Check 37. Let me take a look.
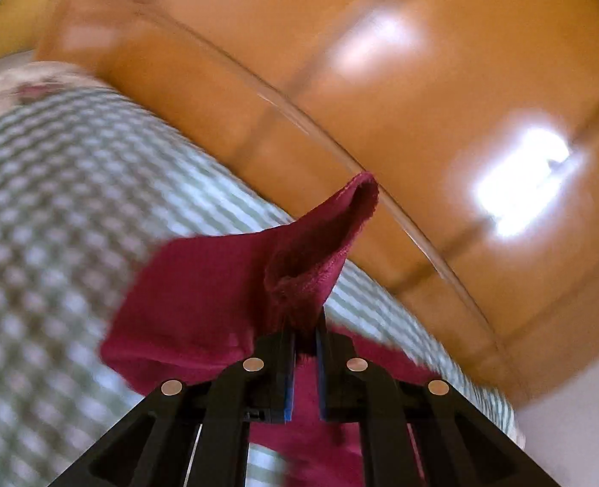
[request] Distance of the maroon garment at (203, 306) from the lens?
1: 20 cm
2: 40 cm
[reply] 1
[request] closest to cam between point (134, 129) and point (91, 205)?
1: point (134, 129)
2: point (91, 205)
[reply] 2
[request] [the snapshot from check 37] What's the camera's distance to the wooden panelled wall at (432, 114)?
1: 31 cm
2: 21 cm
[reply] 1
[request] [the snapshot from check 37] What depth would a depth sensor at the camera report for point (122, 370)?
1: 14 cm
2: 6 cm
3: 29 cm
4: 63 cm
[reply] 1
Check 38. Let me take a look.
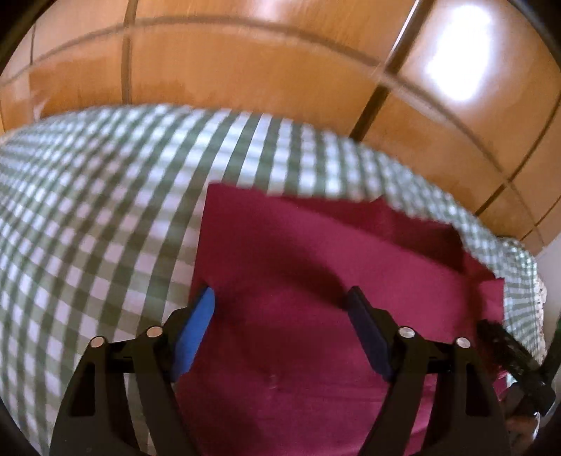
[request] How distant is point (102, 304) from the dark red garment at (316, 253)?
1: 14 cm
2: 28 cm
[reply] 1
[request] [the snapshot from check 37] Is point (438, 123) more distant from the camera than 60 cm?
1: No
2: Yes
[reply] 1
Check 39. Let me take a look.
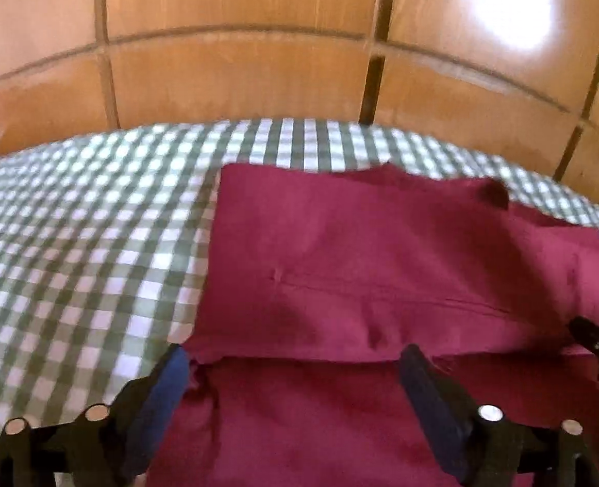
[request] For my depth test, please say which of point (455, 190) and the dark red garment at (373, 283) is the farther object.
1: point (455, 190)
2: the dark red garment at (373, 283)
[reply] 1
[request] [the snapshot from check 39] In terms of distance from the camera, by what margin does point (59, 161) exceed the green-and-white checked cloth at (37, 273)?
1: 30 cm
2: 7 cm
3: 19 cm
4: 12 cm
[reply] 4
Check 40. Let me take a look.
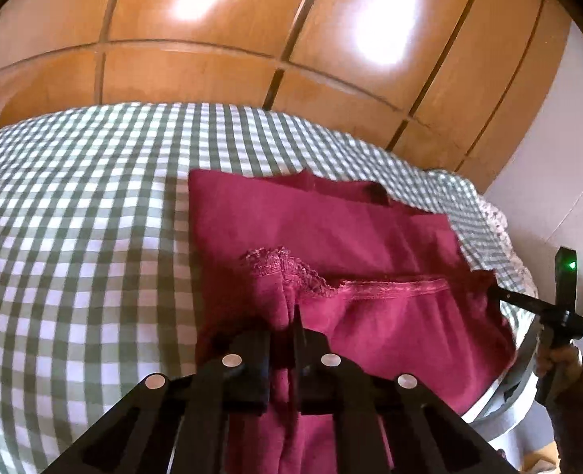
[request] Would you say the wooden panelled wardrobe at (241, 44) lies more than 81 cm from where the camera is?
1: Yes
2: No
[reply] 2
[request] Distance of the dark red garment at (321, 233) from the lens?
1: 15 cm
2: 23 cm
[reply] 2
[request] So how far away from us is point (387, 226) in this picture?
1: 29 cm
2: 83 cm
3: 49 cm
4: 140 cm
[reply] 1
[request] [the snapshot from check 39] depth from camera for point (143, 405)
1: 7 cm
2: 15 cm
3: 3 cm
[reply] 1
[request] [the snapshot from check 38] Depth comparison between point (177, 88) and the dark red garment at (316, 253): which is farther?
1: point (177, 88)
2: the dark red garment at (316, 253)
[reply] 1
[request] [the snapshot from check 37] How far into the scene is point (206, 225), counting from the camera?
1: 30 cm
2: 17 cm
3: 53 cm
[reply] 1
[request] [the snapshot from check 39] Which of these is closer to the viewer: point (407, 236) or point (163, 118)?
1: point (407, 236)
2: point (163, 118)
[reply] 1
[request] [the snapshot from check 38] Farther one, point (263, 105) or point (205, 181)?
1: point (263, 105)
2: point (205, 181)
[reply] 1
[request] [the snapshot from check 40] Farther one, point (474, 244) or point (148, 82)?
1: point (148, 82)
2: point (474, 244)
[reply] 2
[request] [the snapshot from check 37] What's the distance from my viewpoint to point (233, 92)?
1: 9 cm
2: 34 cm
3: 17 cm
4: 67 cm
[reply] 2
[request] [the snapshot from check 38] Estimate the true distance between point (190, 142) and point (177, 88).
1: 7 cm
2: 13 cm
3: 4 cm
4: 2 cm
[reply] 2
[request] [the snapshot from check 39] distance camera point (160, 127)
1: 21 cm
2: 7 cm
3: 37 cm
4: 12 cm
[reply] 3
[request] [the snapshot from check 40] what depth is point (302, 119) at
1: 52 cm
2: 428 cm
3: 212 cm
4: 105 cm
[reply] 1
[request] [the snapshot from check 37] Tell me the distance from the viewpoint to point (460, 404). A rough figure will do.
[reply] 5 cm.
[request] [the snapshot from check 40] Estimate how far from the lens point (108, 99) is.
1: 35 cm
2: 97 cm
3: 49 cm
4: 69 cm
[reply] 1
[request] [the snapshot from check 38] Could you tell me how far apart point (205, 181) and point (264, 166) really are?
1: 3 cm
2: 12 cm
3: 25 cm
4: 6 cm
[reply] 4
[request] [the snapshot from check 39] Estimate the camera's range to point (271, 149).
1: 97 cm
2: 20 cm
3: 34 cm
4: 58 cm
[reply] 3
